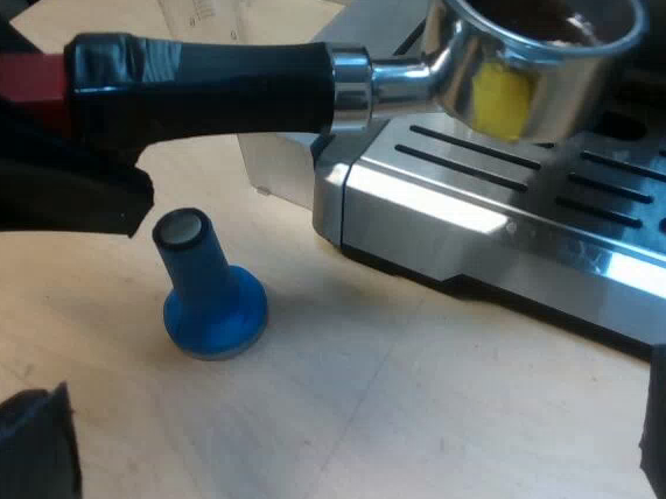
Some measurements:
Find the distance between the pale wood table at (426,435) and the camera.
~30.7 cm
Does the spot at (226,225) sit beyond the 20 cm mark from the camera?
Yes
depth of the spot at (89,449) relative to the spot at (319,129), how much more
~10.5 cm
Which is farther away in this picture, the spot at (144,229) or the spot at (532,436)?
The spot at (144,229)
